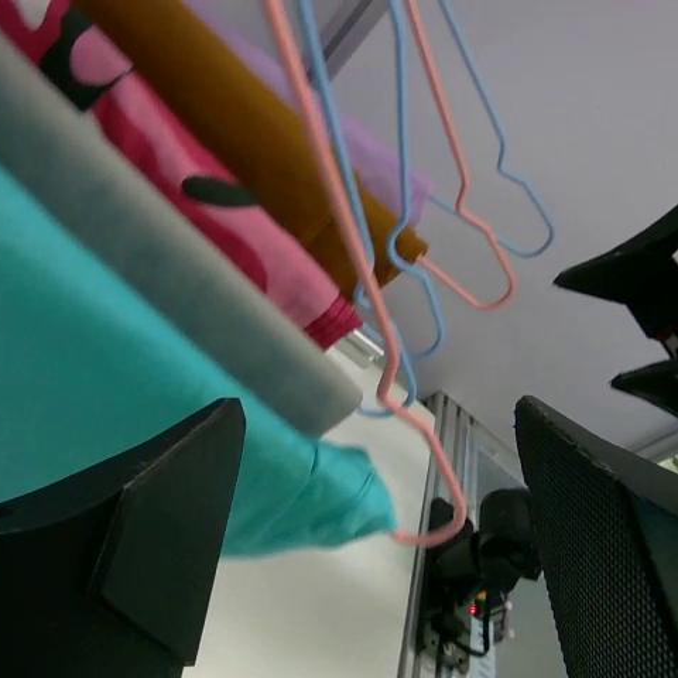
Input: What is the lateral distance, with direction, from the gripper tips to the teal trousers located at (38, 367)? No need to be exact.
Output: 11 centimetres to the left
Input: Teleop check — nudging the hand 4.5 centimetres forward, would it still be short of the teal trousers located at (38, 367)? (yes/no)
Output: no
